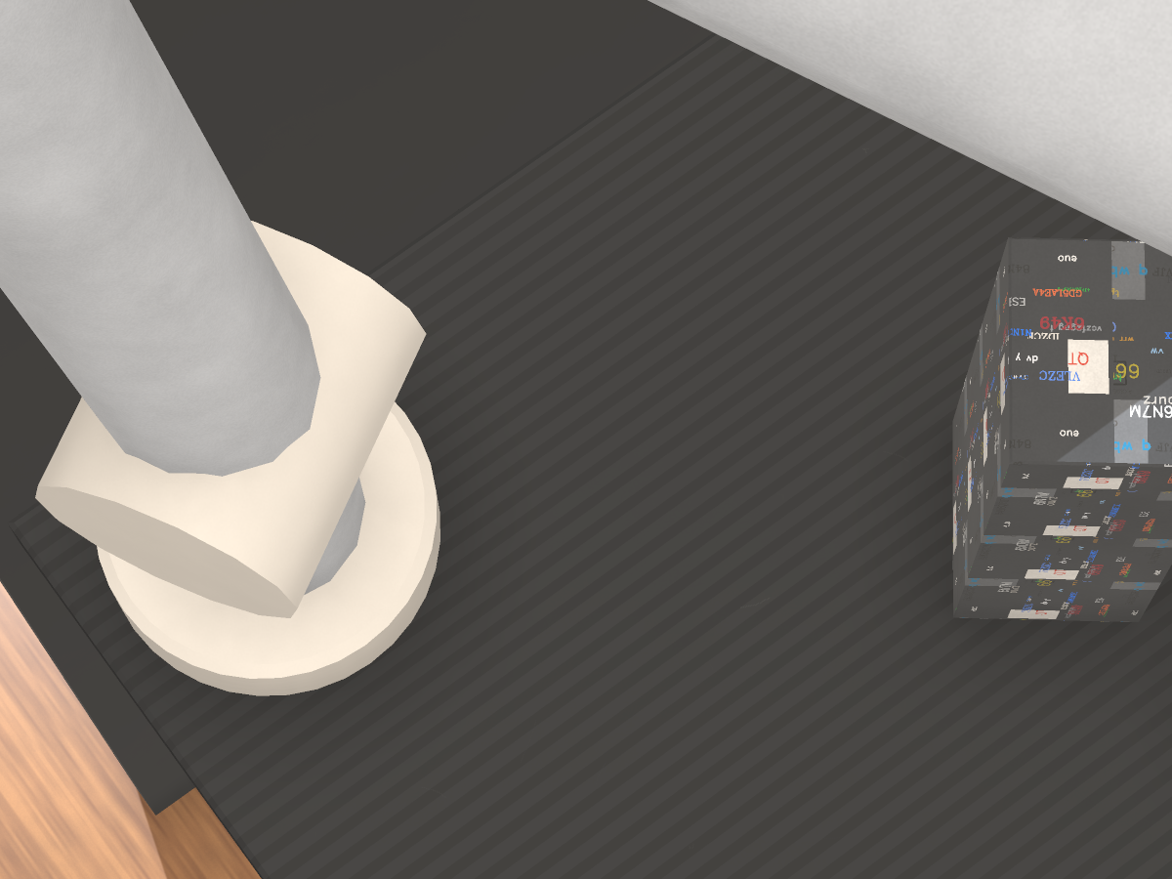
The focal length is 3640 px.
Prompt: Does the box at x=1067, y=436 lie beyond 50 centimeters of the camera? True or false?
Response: True.

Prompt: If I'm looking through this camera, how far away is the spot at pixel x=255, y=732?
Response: Approximately 126.9 centimeters.

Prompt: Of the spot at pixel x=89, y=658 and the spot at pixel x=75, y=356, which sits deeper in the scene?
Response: The spot at pixel x=89, y=658.

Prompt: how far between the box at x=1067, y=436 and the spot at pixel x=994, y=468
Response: Approximately 4.9 centimeters.

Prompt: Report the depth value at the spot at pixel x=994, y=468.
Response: Approximately 113.9 centimeters.

